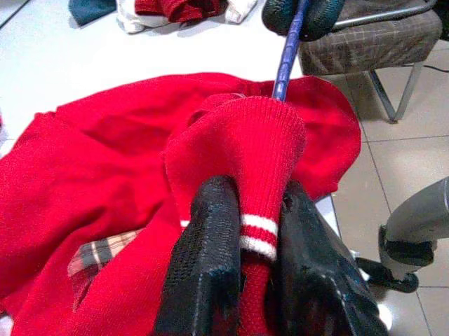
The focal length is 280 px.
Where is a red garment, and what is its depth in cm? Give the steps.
Location: (178, 10)
Edge pixels: (135, 11), (219, 11)
Span in the image = 219 - 135 = 84 px
Real span ≈ 14.3 cm
Distance = focal length × real span / span in the image = 280 × 14.3 / 84 = 47.7 cm
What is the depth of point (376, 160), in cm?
105.4
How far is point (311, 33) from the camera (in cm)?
12.0
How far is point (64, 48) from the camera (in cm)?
53.2
